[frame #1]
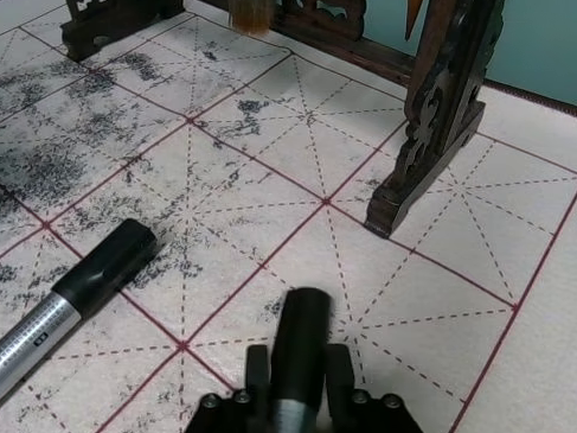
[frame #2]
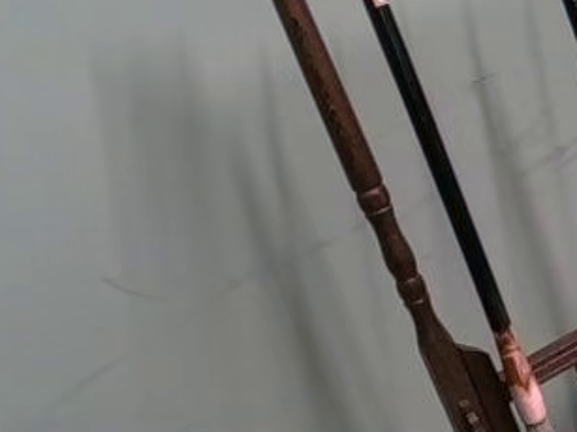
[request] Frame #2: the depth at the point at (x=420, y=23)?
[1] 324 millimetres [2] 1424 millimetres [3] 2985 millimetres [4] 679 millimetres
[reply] 1
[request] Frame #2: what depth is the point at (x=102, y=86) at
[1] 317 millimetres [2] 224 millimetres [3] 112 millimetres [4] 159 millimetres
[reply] 1
